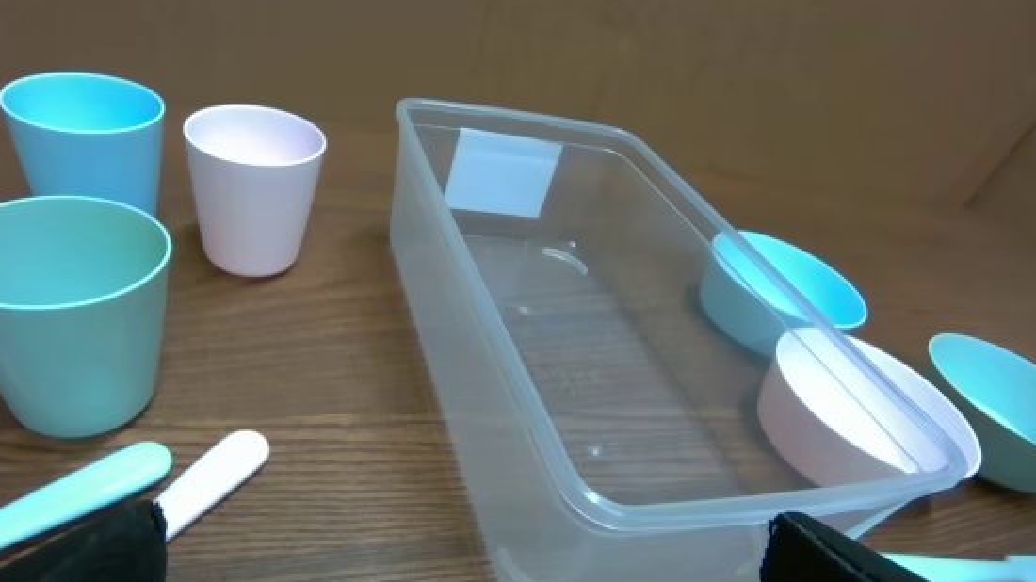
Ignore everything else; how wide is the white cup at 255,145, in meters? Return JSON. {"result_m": 0.063}
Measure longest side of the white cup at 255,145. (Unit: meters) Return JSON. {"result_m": 0.102}
